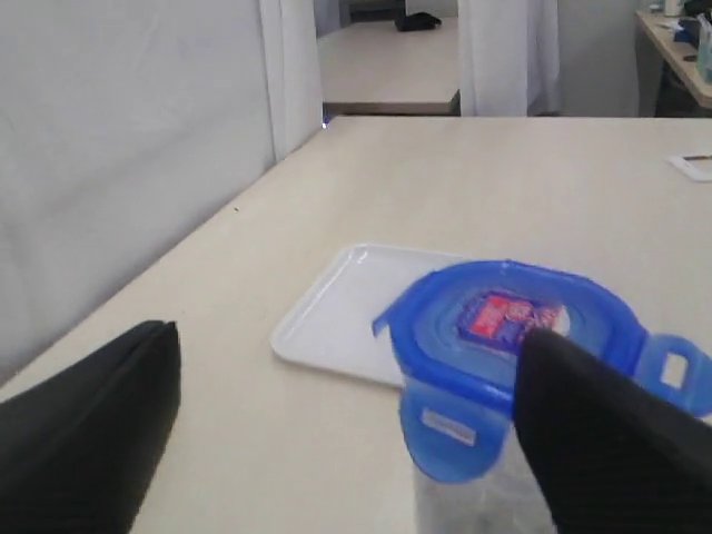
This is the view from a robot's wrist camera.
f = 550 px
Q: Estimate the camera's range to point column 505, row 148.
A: It's 81.0 cm away.
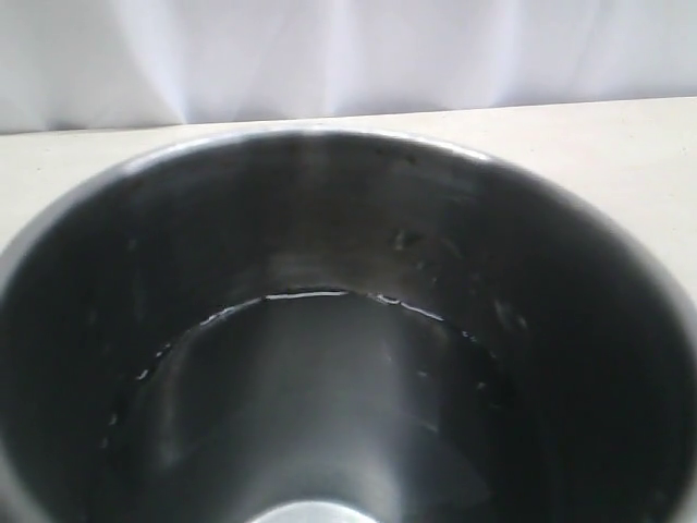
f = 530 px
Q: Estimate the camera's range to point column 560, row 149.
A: It's 44.8 cm away.
